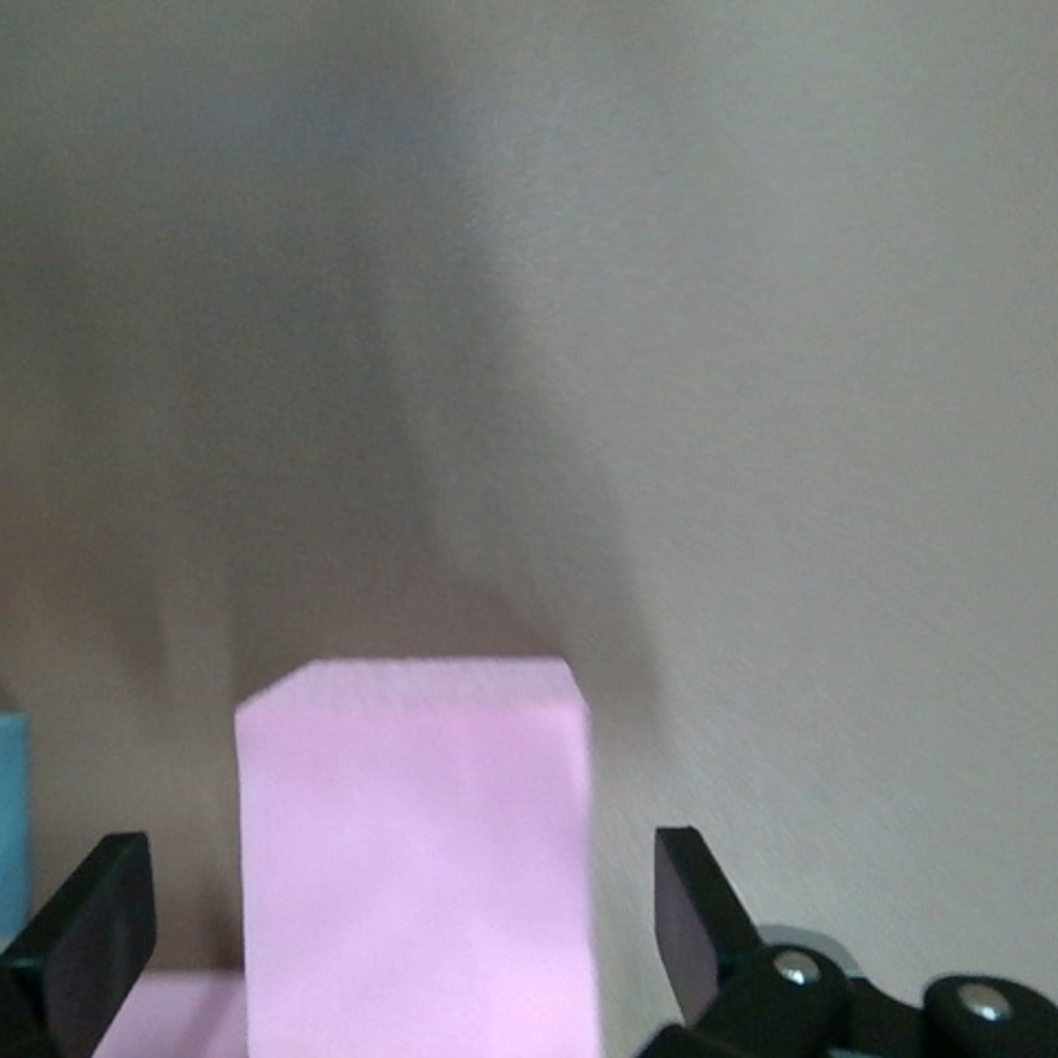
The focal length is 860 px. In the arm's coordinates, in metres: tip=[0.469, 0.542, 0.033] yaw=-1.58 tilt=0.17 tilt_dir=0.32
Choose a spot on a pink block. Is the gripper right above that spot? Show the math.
Pink block: at (415, 792)
Going straight down, the gripper lands at: (405, 843)
Gap right in the image ≈ 0.005 m
Gap up in the image ≈ 0.016 m
Image right, in the arm's axes = (cos(yaw), sin(yaw)) = (cos(-1.58), sin(-1.58)) = (-0.009, -1.000)
Image up, in the arm's axes = (-sin(yaw), cos(yaw)) = (1.000, -0.009)
Move = gap right · image right + gap up · image up = 0.005 · (-0.009, -1.000) + 0.016 · (1.000, -0.009) = (0.016, -0.005) m
Goal = tip + move = (0.469, 0.542) + (0.016, -0.005) = (0.485, 0.537) m
Length of the move = √(0.016² + (-0.005)²) = 0.017 m
Lined up (within 0.02 m)? 0.017 < 0.02, so yes
